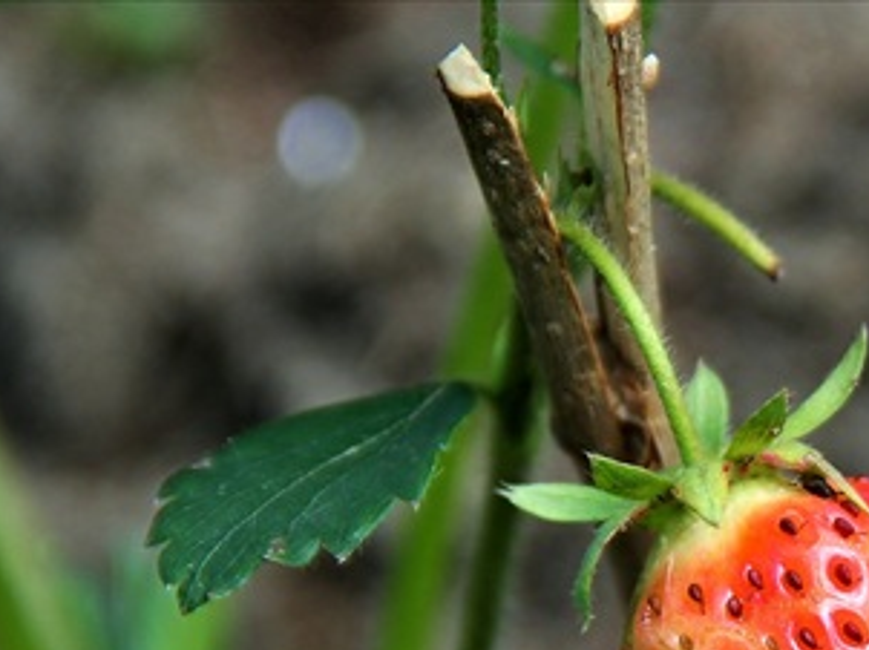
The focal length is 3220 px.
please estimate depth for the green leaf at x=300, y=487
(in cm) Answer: That's 20.5 centimetres.
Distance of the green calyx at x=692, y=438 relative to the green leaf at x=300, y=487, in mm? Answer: It comes to 25 millimetres.
